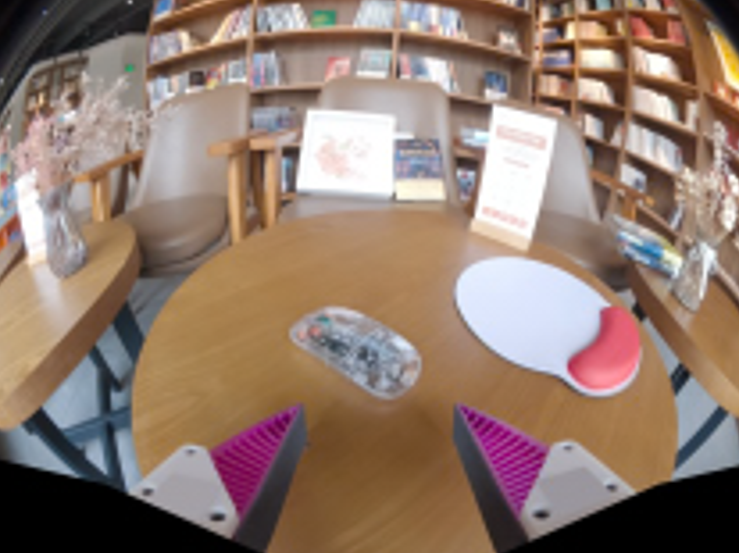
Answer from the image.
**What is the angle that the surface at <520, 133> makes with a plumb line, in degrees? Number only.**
0

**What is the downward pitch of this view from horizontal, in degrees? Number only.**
32

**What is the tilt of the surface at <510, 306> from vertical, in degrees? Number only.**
90

